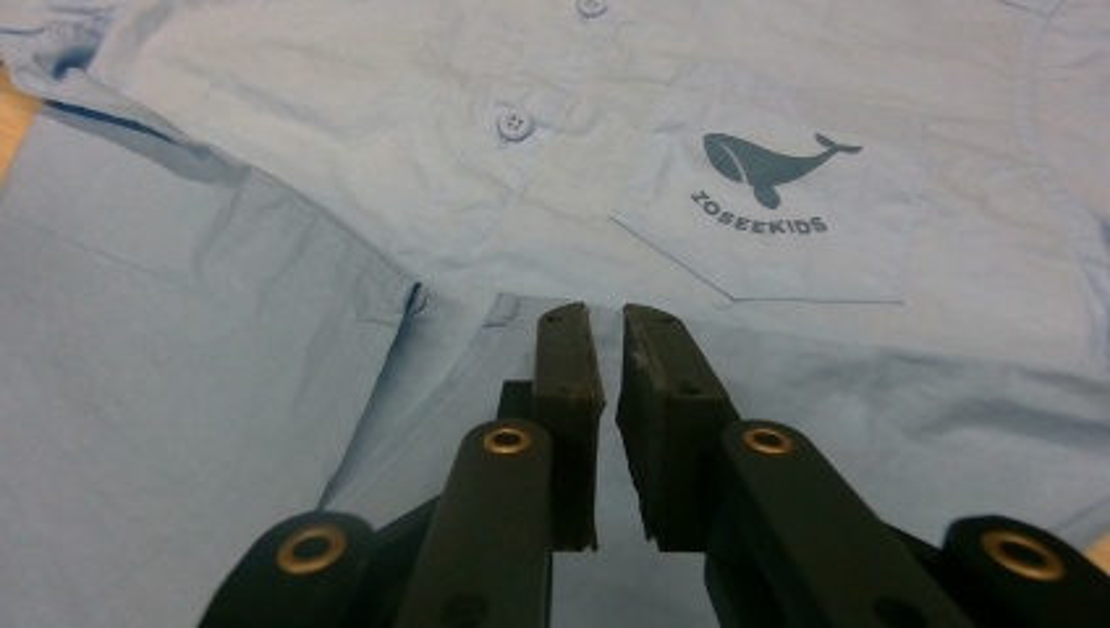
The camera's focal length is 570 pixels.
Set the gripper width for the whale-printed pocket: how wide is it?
About 8.6 cm.
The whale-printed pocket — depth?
About 18.1 cm.
